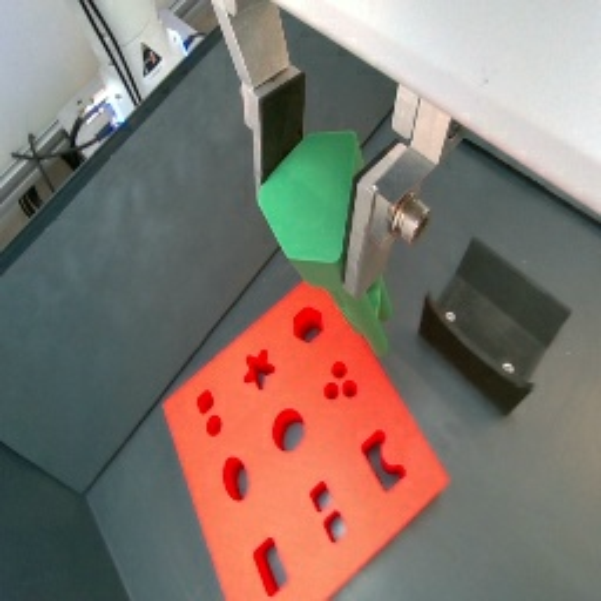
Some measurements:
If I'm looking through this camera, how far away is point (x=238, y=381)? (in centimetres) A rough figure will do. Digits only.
43

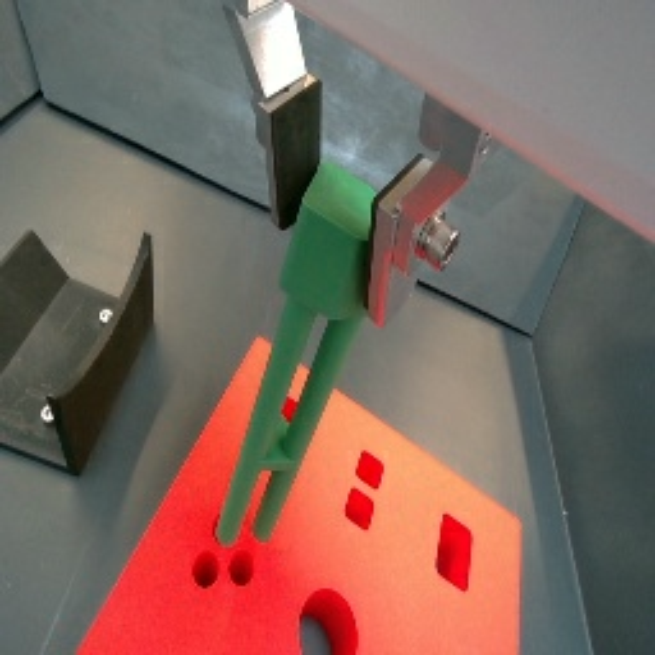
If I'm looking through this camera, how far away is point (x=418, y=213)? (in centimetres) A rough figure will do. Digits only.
10

